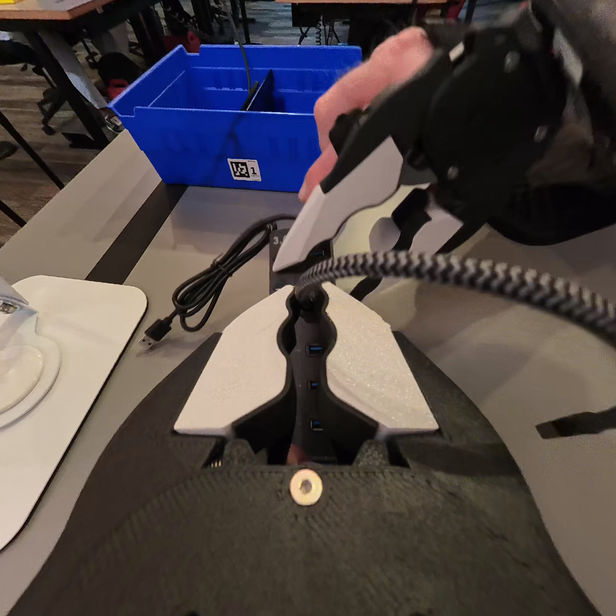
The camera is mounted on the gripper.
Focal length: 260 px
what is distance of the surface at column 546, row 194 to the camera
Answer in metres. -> 0.322
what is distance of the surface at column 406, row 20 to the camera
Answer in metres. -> 1.218
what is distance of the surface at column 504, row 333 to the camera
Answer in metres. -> 0.249
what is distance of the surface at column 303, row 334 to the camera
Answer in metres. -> 0.166
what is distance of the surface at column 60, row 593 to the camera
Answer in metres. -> 0.038
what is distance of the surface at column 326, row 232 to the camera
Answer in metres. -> 0.154
